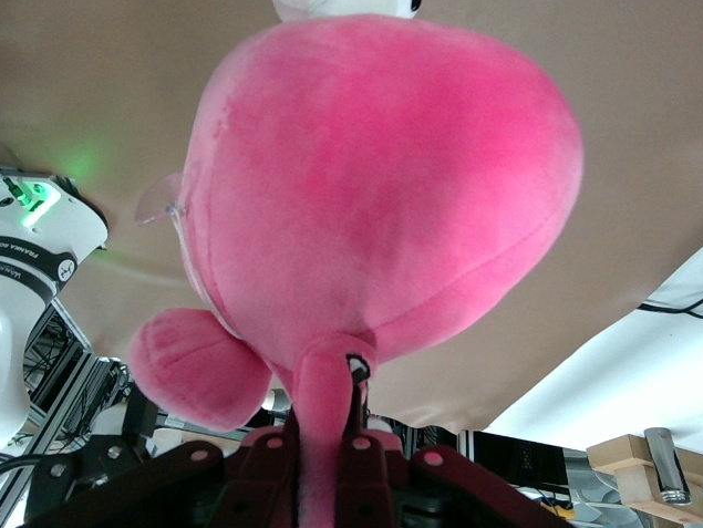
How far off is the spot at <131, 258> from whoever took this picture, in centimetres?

85.9 cm.

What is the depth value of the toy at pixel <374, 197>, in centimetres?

14.7 cm.

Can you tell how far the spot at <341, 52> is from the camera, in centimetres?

15.9 cm.

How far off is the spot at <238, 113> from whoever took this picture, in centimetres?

15.3 cm.

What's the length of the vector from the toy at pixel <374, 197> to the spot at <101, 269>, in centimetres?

93.8 cm.

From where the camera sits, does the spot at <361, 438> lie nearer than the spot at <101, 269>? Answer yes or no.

Yes.

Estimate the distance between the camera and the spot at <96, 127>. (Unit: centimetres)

60.5 cm.

